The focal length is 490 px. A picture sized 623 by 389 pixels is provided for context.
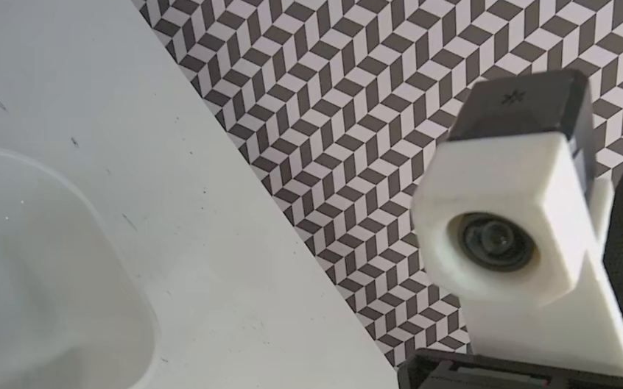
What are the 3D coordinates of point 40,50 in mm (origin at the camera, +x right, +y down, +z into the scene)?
(-243, -116, 538)

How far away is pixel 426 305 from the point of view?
0.708 meters

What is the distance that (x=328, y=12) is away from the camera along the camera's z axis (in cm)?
67.2

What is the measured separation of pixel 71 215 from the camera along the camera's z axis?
36.3cm

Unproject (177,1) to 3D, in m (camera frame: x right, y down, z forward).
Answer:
(-0.164, -0.227, 0.742)

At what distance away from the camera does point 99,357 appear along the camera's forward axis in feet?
1.107

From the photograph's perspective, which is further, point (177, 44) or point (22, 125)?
point (177, 44)

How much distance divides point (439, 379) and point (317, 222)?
0.596m

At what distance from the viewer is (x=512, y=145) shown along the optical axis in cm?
10.6

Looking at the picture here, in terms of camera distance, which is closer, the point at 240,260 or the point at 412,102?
the point at 240,260

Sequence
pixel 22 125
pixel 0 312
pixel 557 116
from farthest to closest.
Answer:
pixel 22 125 > pixel 0 312 > pixel 557 116

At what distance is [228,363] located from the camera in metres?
0.467

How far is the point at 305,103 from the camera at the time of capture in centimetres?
70.9

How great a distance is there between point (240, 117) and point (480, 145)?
655 millimetres

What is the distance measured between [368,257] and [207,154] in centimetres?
25.8

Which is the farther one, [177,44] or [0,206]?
[177,44]

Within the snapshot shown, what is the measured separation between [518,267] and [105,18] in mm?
631

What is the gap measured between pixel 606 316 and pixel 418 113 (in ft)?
1.813

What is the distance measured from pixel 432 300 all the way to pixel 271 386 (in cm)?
31.1

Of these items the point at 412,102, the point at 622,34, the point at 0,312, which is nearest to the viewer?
the point at 0,312

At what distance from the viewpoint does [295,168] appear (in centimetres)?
73.4

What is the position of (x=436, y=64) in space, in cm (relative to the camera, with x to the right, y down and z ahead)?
(16.3, -14.7, 63.5)

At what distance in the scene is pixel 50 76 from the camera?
524 millimetres
